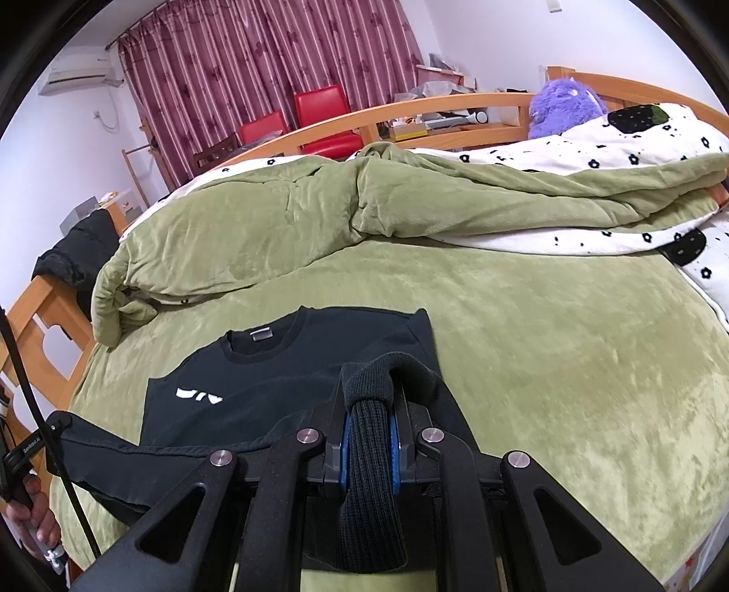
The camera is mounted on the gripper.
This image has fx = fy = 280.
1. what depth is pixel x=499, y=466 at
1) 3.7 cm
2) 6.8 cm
2) 6.8 cm
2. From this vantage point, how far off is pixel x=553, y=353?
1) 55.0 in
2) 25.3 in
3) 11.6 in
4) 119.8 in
3) 11.6 in
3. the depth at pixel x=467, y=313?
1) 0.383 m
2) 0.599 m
1) 0.383 m
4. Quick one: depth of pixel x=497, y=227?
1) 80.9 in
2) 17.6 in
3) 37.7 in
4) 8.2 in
2) 17.6 in
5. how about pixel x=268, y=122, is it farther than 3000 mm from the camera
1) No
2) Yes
1) No
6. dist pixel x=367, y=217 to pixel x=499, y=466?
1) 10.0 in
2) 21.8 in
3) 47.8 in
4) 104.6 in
2) 21.8 in
